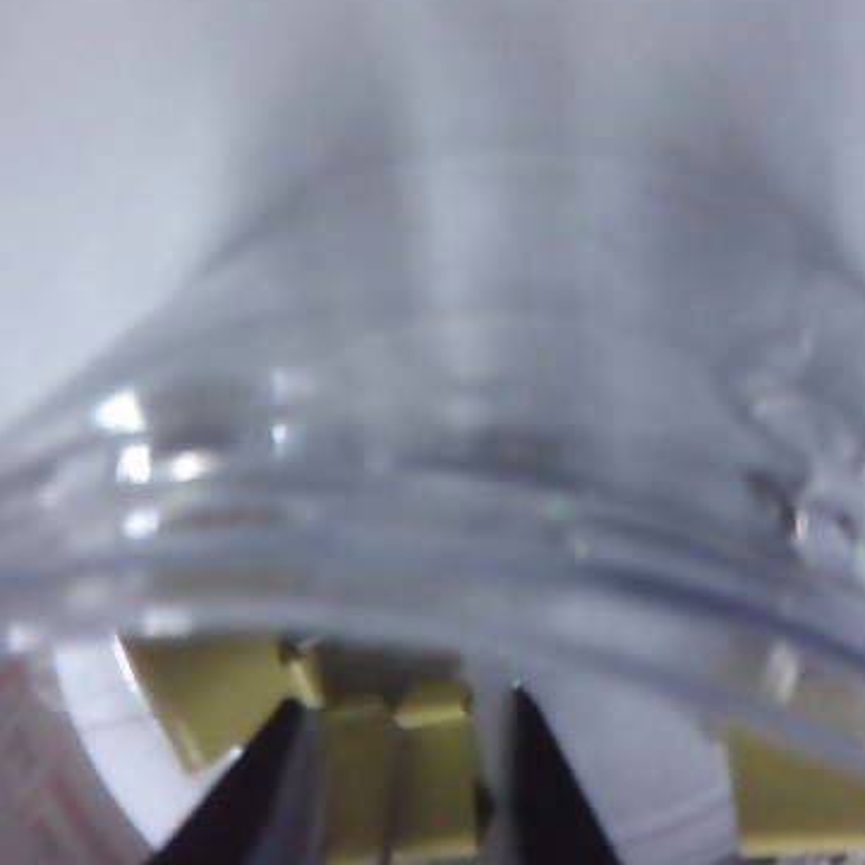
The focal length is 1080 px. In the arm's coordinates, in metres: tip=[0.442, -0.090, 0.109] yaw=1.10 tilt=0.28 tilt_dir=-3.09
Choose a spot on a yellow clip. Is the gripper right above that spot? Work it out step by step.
Yellow clip: pixel (394, 770)
Spot straight below the gripper: (450, 626)
Gap right in the picture ~ -0.005 m
Gap up in the picture ~ -0.016 m
Picture right, in the arm's axes = (cos(yaw), sin(yaw)) = (cos(1.10), sin(1.10)) = (0.454, 0.891)
Picture up, in the arm's axes = (-sin(yaw), cos(yaw)) = (-0.891, 0.454)
Move = gap right * picture right + gap up * picture up = -0.005 * (0.454, 0.891) + (-0.016) * (-0.891, 0.454) = (0.012, -0.012) m
Target = tip + move = (0.442, -0.090) + (0.012, -0.012) = (0.454, -0.102) m
Distance to move = sqrt(0.012**2 + (-0.012)**2) = 0.017 m
Lined up (within 0.02 m)? 0.017 < 0.02, so yes
